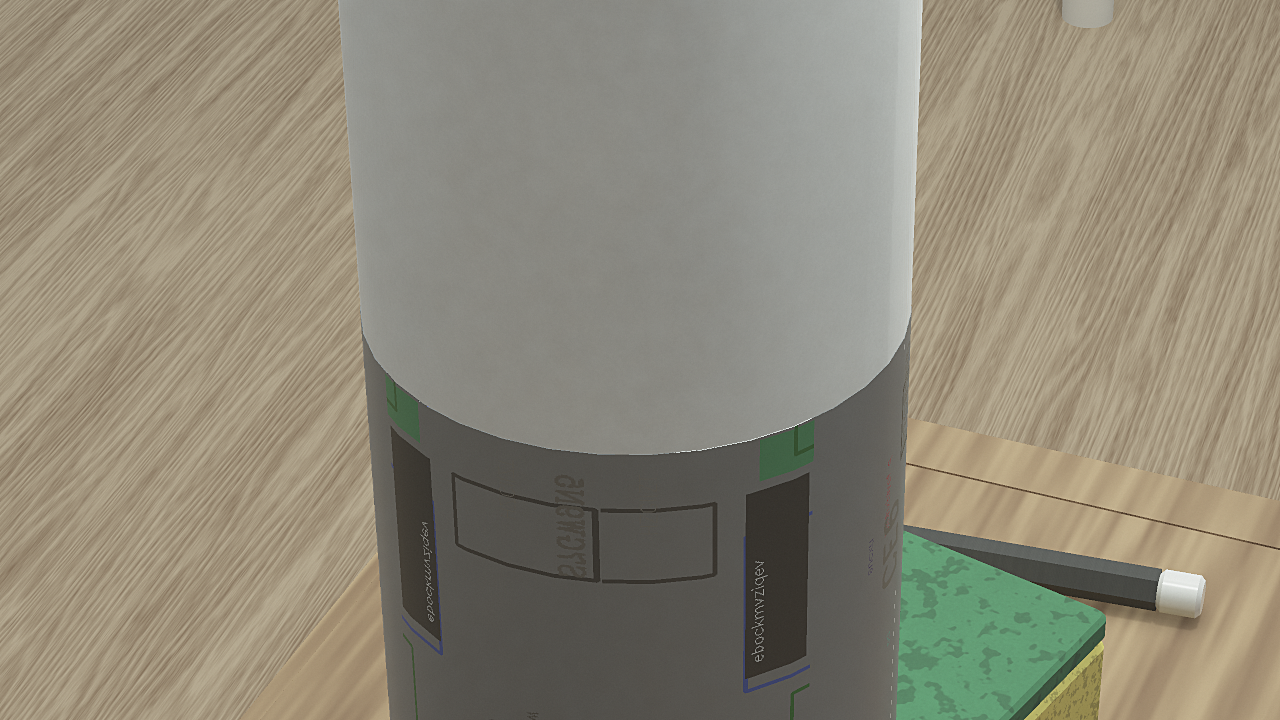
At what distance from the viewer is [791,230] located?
47.1 cm

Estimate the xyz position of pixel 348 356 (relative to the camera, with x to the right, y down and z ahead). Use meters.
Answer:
(-0.136, -0.002, 1.523)

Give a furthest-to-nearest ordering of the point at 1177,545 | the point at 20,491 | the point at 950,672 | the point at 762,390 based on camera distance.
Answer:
the point at 20,491 → the point at 1177,545 → the point at 950,672 → the point at 762,390

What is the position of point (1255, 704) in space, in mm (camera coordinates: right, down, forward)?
(128, 71, 675)

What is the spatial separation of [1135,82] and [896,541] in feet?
4.053

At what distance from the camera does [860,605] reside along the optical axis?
523mm

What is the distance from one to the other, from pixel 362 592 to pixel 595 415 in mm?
241

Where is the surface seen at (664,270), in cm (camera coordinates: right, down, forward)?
(0.4, -1.3, 46.7)

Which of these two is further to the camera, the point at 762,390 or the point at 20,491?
the point at 20,491

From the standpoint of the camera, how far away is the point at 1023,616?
644mm

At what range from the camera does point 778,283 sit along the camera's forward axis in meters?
0.474

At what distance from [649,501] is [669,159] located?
5.9 cm

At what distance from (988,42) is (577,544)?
4.297 feet

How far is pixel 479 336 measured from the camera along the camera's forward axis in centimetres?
48.1

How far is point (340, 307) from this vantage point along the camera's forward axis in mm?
1558

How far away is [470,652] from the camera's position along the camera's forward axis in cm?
51.7

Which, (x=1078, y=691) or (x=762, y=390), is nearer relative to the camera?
(x=762, y=390)

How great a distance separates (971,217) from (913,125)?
1136 mm

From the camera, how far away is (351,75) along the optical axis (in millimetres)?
483

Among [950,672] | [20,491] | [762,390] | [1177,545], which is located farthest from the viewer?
[20,491]

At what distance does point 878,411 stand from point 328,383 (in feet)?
3.328

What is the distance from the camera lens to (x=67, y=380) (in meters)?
1.509

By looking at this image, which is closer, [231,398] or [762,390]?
[762,390]
